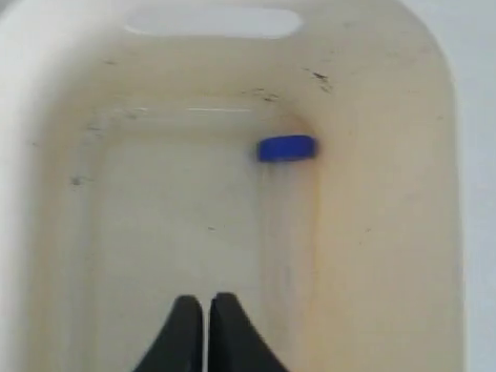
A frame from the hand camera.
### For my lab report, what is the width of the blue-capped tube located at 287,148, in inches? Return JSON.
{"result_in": 1.3}

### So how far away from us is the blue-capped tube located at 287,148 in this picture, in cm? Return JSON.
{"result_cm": 30.7}

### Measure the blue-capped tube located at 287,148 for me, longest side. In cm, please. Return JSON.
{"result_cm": 13.8}

